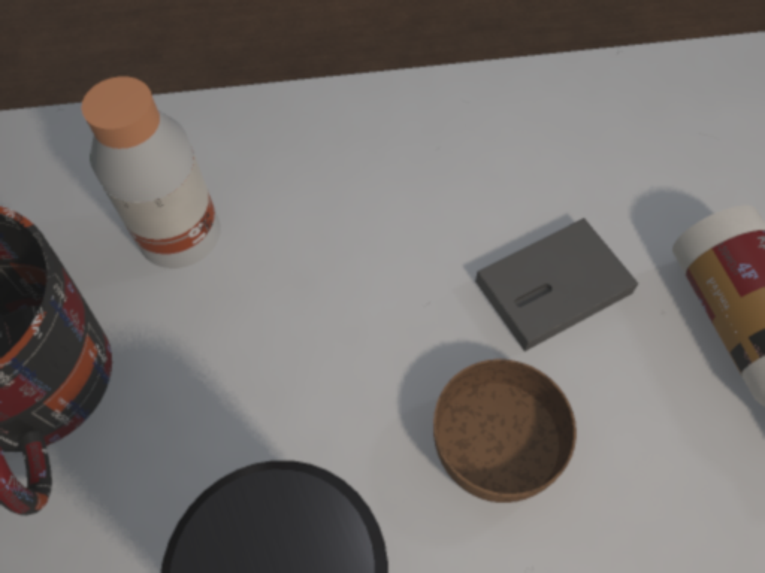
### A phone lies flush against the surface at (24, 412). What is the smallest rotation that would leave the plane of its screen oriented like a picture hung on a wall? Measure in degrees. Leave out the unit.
4

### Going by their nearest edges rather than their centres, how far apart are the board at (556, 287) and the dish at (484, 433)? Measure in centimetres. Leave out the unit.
1.8

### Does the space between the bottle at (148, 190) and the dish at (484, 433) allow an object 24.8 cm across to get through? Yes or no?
No

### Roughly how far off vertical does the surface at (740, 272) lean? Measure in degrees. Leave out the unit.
58

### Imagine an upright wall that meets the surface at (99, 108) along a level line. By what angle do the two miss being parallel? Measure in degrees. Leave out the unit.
90

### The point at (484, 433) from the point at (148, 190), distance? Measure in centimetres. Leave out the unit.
19.4

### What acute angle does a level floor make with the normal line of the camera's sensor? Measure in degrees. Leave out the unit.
61

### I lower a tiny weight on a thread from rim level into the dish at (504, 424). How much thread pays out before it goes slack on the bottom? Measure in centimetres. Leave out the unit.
2.3

